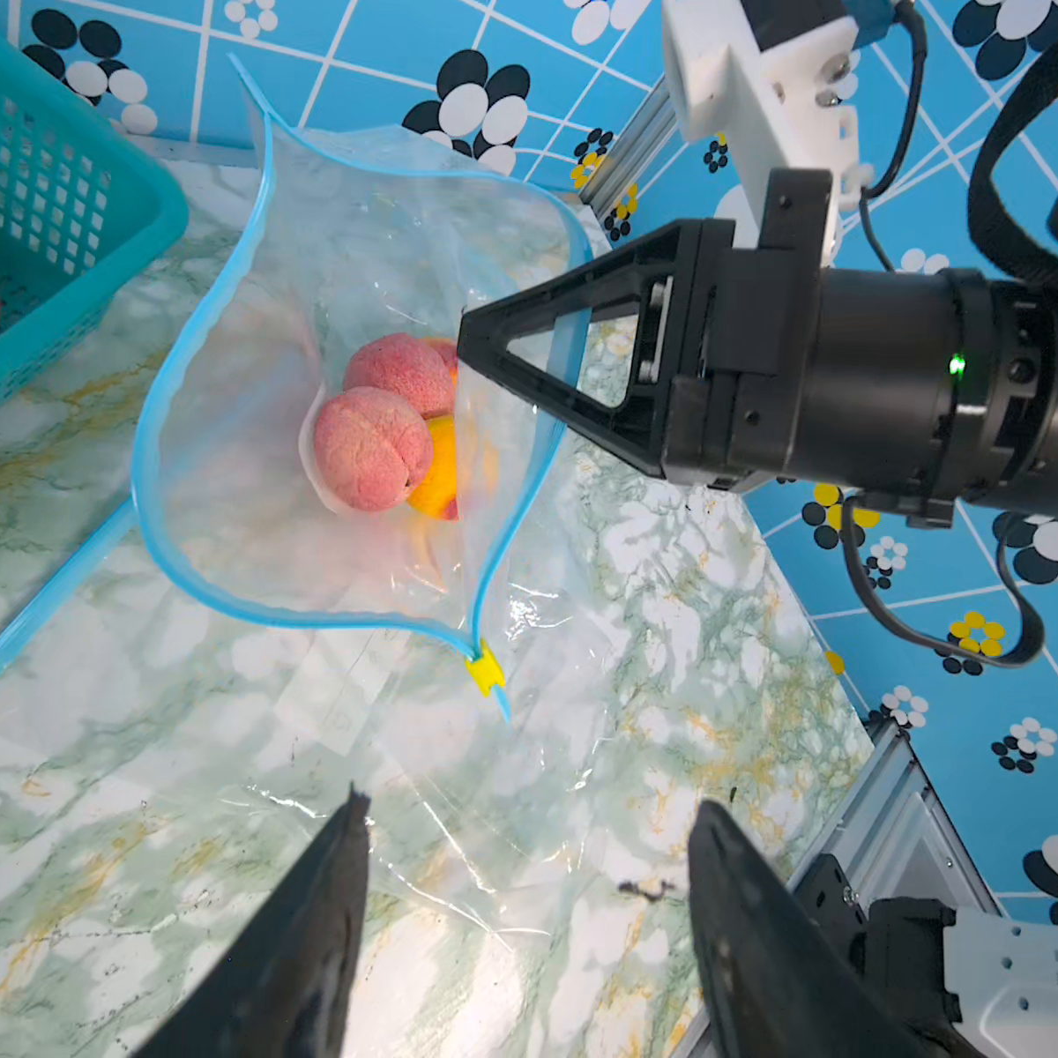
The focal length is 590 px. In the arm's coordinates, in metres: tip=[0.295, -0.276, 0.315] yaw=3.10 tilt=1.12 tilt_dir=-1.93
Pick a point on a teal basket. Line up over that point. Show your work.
Teal basket: at (84, 210)
Where the gripper would land: (208, 874)
Offset right in the image ≈ -0.160 m
Offset up in the image ≈ 0.311 m
Image right, in the arm's axes = (cos(yaw), sin(yaw)) = (cos(3.10), sin(3.10)) = (-0.999, 0.042)
Image up, in the arm's axes = (-sin(yaw), cos(yaw)) = (-0.042, -0.999)
Move = offset right × image right + offset up × image up = -0.160 × (-0.999, 0.042) + 0.311 × (-0.042, -0.999) = (0.147, -0.317) m
New position = tip + move = (0.295, -0.276) + (0.147, -0.317) = (0.442, -0.593) m
Distance to move = √(0.147² + (-0.317)²) = 0.349 m
Lined up already (within 0.02 m)? 0.349 ≥ 0.02, so no
